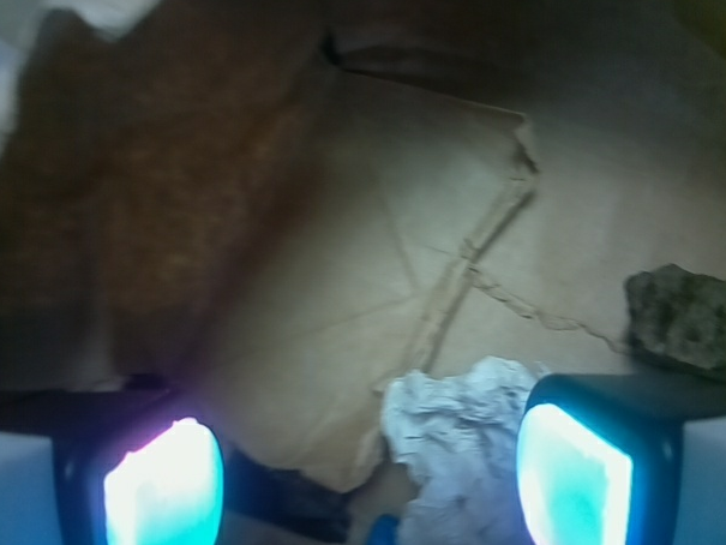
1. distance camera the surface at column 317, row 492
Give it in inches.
5.2 inches
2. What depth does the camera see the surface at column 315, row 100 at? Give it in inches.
6.5 inches
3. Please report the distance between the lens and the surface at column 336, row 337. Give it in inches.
5.7 inches
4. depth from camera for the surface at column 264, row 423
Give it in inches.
5.6 inches
